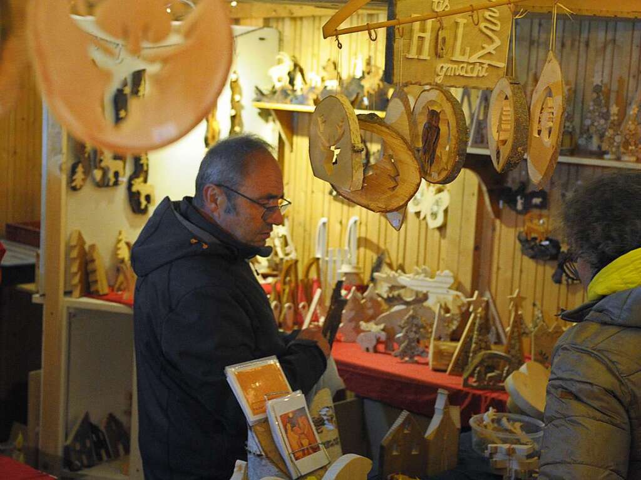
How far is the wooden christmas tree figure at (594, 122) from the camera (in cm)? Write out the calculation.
Edge pixels: (600, 81), (587, 152)
True size ≈ 28.9 cm
Size in the image = √((600 - 587)² + (152 - 81)²) = 72 px
Focal length ≈ 850 px
Depth = focal length × true size / size in the image = 850 × 28.9 / 72 = 341.2 cm
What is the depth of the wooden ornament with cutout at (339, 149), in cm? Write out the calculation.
Edge pixels: (339, 94), (339, 190)
True size ≈ 21.9 cm
Size in the image = 190 - 94 = 96 px
Depth = focal length × true size / size in the image = 850 × 21.9 / 96 = 193.9 cm
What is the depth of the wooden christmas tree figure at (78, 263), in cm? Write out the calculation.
Edge pixels: (77, 230), (77, 297)
True size ≈ 30.4 cm
Size in the image = 297 - 230 = 67 px
Depth = focal length × true size / size in the image = 850 × 30.4 / 67 = 385.7 cm
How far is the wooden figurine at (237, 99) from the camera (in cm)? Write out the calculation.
Edge pixels: (236, 71), (235, 134)
True size ≈ 32.3 cm
Size in the image = √((236 - 235)² + (134 - 71)²) = 63 px
Depth = focal length × true size / size in the image = 850 × 32.3 / 63 = 435.8 cm
